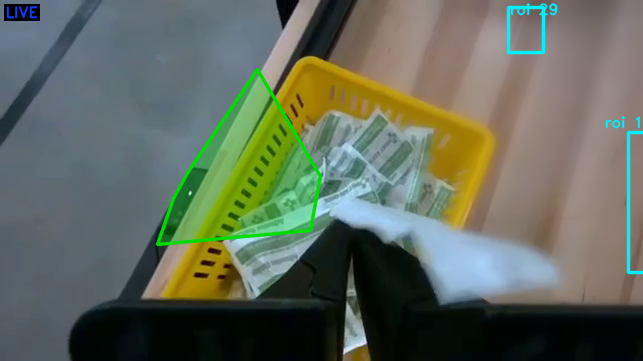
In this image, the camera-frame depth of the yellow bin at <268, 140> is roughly 0.178 m.
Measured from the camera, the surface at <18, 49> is 1.314 m away.
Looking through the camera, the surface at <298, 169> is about 0.177 m away.
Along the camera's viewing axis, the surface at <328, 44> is 0.240 m out.
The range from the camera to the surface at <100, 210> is 1.109 m.
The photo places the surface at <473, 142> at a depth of 0.165 m.
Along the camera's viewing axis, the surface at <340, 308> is 0.057 m out.
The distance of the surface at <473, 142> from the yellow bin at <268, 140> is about 0.107 m.
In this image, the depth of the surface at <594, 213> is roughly 0.202 m.
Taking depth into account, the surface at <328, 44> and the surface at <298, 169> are 0.115 m apart.
